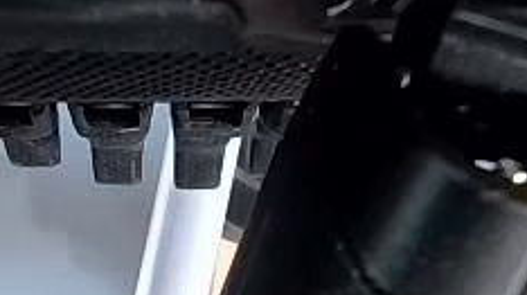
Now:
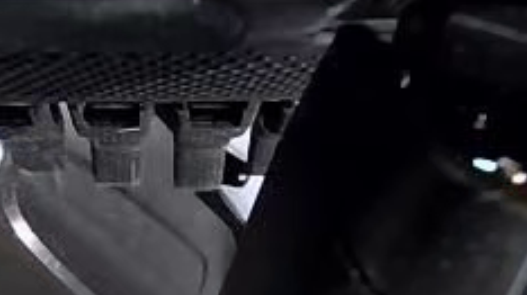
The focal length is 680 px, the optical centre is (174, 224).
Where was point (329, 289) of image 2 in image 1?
on the gripper
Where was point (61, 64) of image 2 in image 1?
on the gripper
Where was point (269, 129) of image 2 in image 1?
on the gripper
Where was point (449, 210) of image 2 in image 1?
on the gripper
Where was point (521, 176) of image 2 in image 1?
on the gripper
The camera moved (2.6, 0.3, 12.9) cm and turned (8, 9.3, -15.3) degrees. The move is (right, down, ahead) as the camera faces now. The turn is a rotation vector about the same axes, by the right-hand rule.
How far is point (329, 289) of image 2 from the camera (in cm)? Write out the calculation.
In image 1: it moves with the camera, so can't triangulate
Estimated depth ≈ 5.7 cm
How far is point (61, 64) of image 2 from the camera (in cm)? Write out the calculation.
In image 1: it moves with the camera, so can't triangulate
Estimated depth ≈ 8.7 cm
